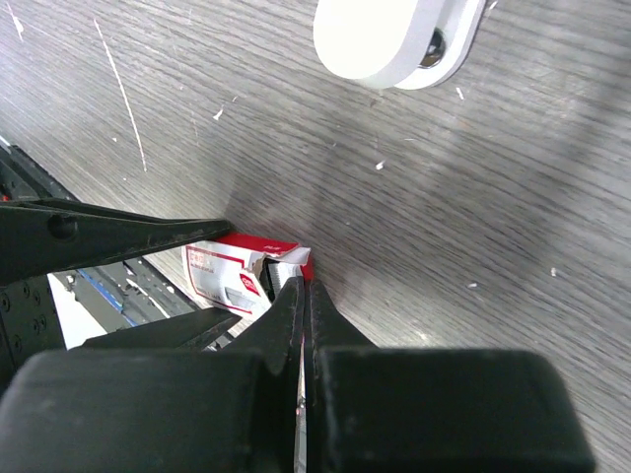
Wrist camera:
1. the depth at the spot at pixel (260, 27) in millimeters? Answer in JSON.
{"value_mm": 140}
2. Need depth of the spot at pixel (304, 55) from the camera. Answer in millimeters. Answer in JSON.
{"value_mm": 134}
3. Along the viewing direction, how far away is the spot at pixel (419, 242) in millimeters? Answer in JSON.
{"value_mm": 131}
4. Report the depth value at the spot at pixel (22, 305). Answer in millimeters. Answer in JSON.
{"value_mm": 138}
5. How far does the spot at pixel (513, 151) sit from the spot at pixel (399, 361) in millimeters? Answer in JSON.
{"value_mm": 93}
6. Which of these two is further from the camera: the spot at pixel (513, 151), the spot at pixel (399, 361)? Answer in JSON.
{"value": "spot at pixel (513, 151)"}
